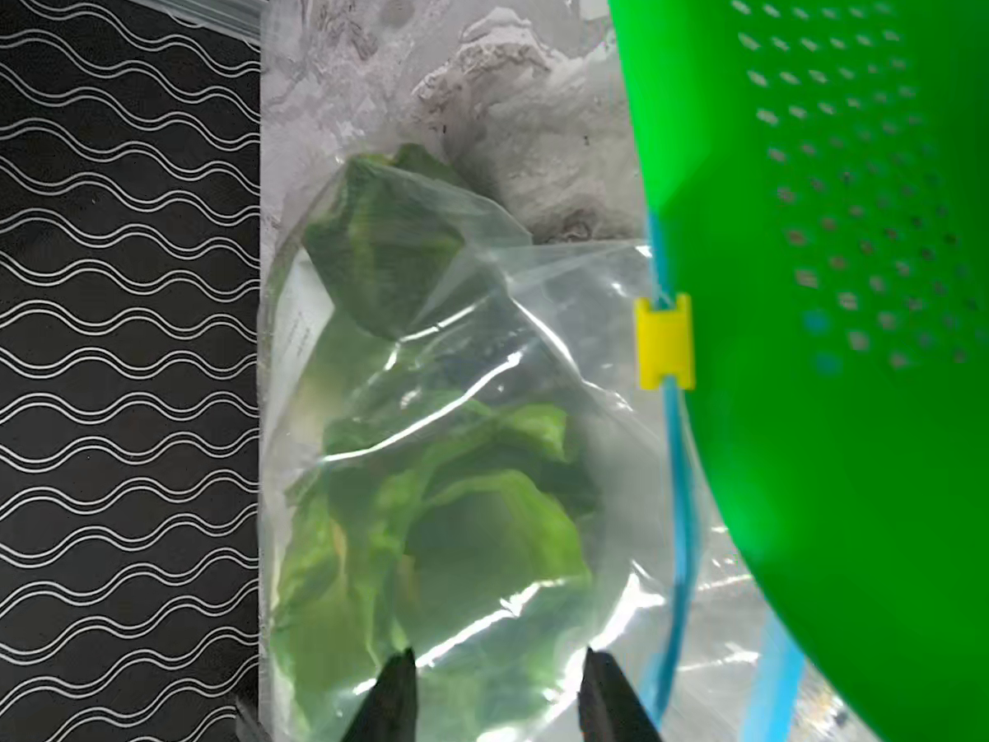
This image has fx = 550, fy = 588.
Input: how much to nudge the hand left or right for the green basket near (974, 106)
Output: Right: 0.111 m
Input: Tell me whether the jaws would still fall short of the green basket once pushed 0.17 m along their axis.
Output: No
